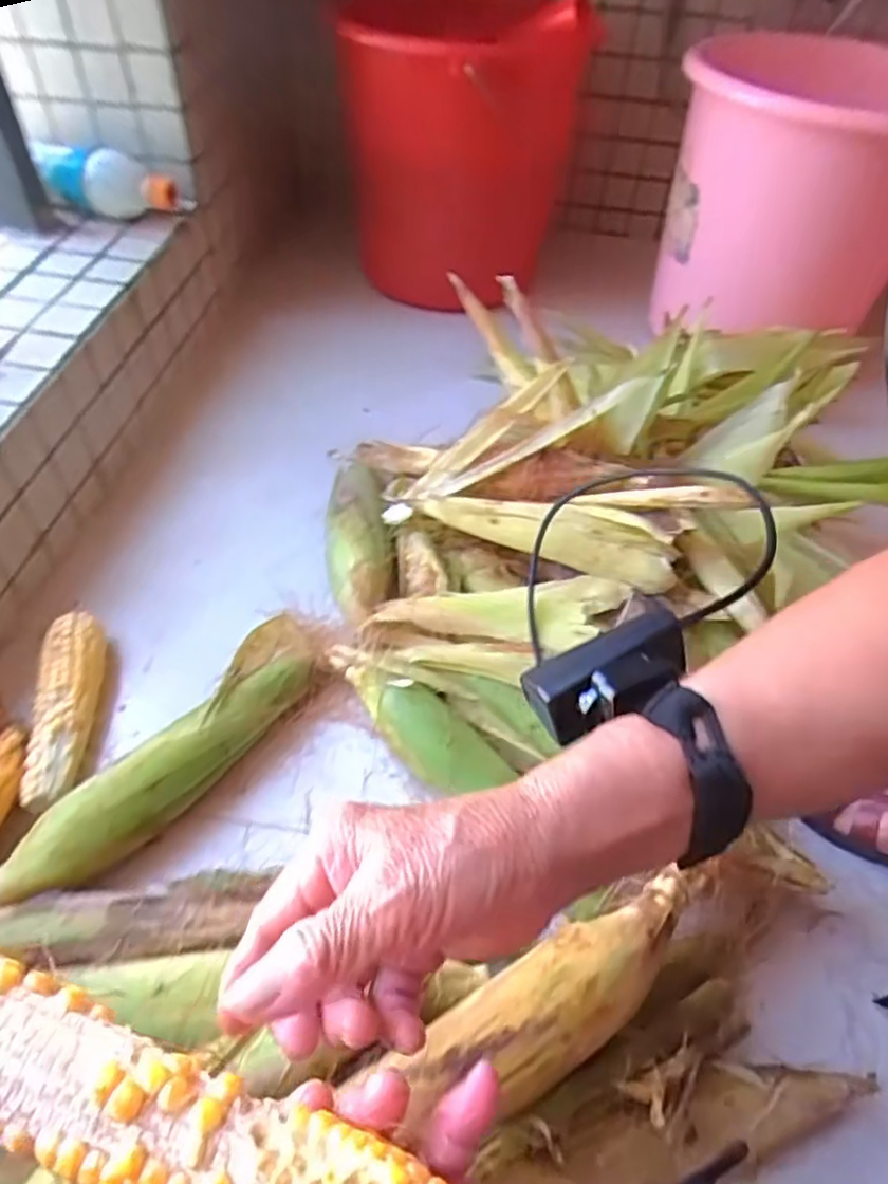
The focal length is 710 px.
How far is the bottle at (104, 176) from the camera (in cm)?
75.5
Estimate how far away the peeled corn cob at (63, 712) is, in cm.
51.9
